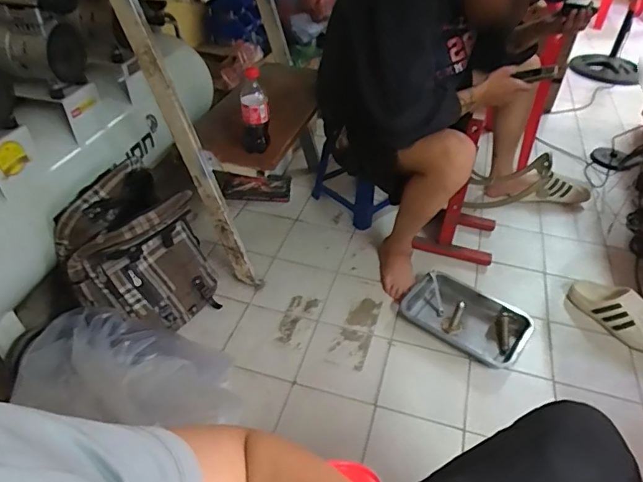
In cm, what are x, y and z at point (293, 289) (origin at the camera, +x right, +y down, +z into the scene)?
(-7.5, 13.1, 132.2)

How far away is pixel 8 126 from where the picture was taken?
84.5 centimetres

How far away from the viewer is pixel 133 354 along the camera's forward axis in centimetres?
96.0

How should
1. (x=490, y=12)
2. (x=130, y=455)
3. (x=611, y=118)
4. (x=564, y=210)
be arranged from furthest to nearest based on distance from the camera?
(x=611, y=118)
(x=564, y=210)
(x=490, y=12)
(x=130, y=455)

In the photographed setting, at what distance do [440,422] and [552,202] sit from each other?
0.953 metres

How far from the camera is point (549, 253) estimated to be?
58.16 inches

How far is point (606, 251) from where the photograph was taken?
147.7 centimetres

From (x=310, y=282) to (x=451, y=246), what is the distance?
43.7 centimetres

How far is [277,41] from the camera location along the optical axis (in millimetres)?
1568

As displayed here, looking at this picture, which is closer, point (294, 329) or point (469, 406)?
point (469, 406)

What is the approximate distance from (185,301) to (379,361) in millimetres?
494

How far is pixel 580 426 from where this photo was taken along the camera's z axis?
1.707 feet

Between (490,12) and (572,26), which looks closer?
(572,26)

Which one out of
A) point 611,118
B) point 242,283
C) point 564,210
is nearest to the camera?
point 242,283

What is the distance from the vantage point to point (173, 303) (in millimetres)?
1147

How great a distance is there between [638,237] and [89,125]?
158.3 centimetres

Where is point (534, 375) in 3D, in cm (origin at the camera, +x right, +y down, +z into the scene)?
(50.3, 31.6, 114.1)

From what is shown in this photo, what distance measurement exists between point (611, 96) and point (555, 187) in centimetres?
94.3

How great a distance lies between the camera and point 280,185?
5.267 feet

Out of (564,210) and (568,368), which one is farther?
(564,210)

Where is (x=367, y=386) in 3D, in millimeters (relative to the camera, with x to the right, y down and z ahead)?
(105, 336, 1118)

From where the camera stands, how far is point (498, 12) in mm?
1130

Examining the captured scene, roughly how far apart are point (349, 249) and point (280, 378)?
1.529ft
